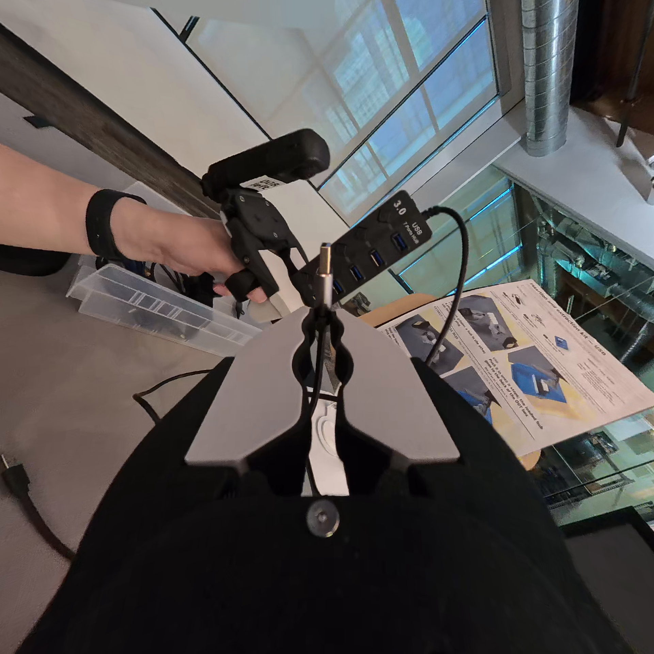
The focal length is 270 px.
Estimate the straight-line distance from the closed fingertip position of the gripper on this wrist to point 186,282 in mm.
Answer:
451

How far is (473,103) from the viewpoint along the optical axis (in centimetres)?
290.7

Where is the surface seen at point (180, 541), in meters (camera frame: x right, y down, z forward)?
(-0.025, 0.037, 0.047)

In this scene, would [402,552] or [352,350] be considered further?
[352,350]

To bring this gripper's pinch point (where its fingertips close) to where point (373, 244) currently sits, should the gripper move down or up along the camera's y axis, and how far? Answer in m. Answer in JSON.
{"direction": "up", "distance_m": 0.062}

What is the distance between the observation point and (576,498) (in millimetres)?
4417

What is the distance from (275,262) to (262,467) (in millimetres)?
213

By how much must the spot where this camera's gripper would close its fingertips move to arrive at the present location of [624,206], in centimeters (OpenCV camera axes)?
(241.1, -96.9, 207.9)

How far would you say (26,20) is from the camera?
1657 mm

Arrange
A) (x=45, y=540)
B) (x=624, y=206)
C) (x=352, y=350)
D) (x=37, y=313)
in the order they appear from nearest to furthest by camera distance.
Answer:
1. (x=352, y=350)
2. (x=45, y=540)
3. (x=37, y=313)
4. (x=624, y=206)

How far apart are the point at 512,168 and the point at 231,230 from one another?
369.6 cm

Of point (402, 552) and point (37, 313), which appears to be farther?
point (37, 313)

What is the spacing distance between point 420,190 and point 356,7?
1742mm

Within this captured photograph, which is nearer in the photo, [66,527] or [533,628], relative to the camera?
[533,628]

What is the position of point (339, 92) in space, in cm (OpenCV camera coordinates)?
(10.9, -210.9, 247.1)

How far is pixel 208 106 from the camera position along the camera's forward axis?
221.8 centimetres

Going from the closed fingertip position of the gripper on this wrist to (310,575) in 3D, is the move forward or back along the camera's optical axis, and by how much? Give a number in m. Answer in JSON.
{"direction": "back", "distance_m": 0.102}

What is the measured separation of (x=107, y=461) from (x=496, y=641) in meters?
0.356

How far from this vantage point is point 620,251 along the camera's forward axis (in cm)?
270.8

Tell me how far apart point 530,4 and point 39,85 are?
3.224m

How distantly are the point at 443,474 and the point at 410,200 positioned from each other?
204 mm

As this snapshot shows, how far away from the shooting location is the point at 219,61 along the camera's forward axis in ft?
6.815

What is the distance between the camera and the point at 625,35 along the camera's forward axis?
225.8 cm

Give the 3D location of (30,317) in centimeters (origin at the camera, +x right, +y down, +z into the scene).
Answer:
(-32.4, -1.1, 29.9)

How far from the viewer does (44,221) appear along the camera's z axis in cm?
24.7

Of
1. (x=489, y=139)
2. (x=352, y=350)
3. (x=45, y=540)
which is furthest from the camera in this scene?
(x=489, y=139)

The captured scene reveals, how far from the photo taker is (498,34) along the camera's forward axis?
243.8 centimetres
